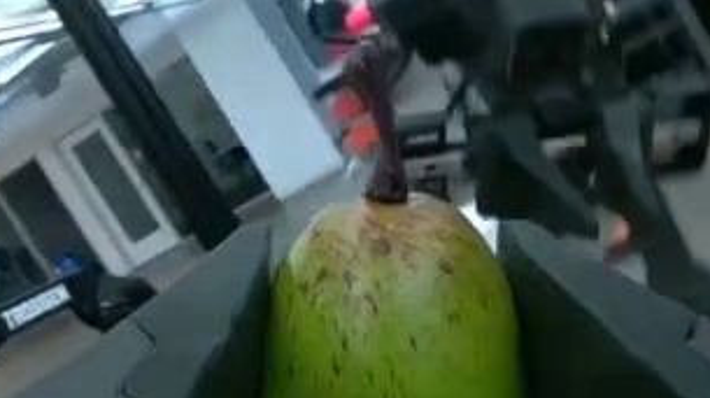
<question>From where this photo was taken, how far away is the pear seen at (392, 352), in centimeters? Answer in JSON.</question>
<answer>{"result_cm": 8.6}</answer>
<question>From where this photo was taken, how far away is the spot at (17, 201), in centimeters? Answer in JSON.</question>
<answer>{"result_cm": 479.2}</answer>
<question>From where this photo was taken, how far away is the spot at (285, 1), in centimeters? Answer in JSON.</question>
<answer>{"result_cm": 510.0}</answer>
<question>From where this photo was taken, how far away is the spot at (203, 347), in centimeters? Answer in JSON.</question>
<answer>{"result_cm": 6.9}</answer>
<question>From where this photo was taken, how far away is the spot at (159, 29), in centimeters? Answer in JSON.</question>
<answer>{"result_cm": 512.2}</answer>
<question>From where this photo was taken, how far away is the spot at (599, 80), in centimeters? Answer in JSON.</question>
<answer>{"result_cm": 42.4}</answer>
